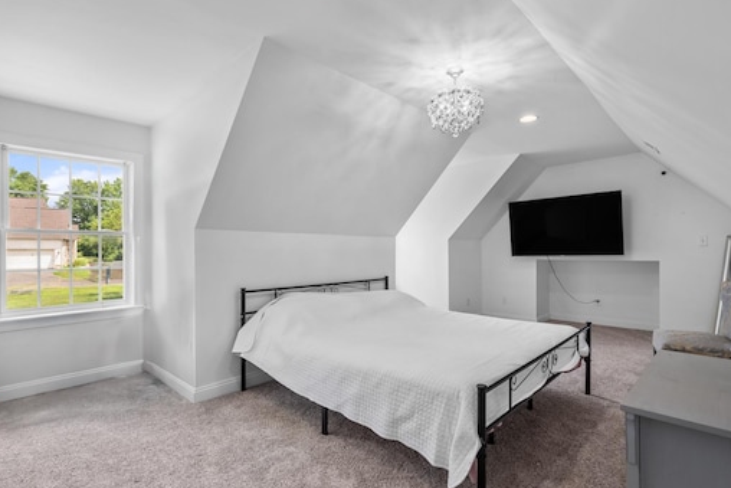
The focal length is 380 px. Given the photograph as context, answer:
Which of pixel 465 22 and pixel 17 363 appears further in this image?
pixel 17 363

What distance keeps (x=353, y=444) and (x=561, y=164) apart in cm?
505

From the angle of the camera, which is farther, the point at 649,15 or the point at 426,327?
the point at 426,327

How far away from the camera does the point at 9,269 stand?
10.9 feet

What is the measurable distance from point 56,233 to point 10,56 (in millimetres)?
1531

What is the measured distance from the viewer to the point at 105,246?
3820 millimetres

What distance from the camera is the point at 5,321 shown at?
3.22m

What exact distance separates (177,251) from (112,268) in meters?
0.92

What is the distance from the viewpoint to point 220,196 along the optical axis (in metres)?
3.15

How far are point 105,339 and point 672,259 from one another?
6552 millimetres

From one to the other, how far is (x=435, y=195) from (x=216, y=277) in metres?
3.63

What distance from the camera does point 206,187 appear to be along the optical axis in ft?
10.1

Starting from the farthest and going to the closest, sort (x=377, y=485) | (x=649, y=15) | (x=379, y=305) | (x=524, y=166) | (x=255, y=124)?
1. (x=524, y=166)
2. (x=379, y=305)
3. (x=255, y=124)
4. (x=377, y=485)
5. (x=649, y=15)

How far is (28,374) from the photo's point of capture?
3334 mm

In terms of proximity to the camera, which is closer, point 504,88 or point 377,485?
point 377,485

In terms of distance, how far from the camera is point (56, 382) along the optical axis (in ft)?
11.3

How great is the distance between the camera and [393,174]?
13.8 feet

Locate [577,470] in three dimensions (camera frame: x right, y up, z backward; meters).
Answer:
(1.19, -1.27, -2.11)

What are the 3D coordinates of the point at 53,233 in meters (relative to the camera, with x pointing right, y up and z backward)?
(-2.80, 0.09, -3.53)

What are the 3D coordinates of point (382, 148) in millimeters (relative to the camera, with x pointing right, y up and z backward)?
(169, 930, -3795)

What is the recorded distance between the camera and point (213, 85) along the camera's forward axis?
2.96 meters

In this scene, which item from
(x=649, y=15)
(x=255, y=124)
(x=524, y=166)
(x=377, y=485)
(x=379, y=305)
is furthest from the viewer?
(x=524, y=166)

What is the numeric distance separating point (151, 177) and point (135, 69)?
1.38 m
